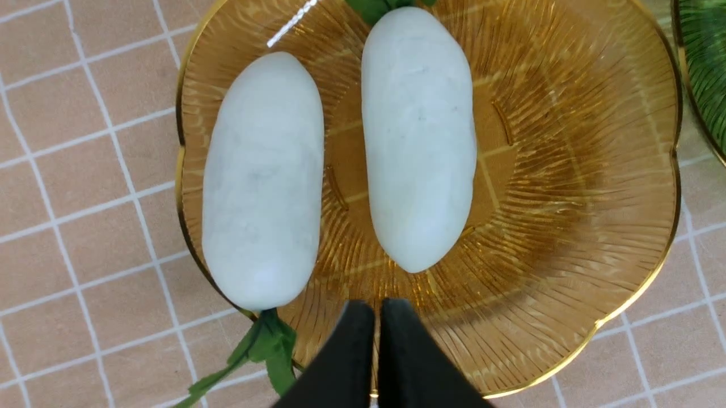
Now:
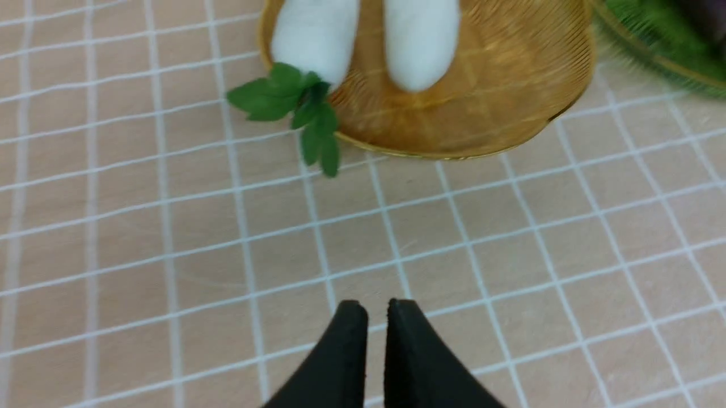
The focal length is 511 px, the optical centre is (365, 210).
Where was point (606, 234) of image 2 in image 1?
out of view
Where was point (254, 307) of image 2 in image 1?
out of view
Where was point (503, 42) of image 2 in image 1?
[543, 151]
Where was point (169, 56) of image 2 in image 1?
[72, 202]
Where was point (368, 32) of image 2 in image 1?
[345, 149]
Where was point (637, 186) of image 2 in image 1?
[704, 350]
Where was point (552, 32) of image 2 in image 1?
[618, 143]
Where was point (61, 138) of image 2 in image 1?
out of view
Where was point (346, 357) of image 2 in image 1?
on the gripper
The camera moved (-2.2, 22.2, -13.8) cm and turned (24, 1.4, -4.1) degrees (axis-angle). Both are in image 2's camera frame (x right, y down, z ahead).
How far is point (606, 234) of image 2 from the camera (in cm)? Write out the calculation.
In image 1: out of view, so can't triangulate
Estimated depth: about 35.5 cm
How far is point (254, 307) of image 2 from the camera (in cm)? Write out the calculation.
In image 1: out of view, so can't triangulate
Estimated depth: about 32.3 cm
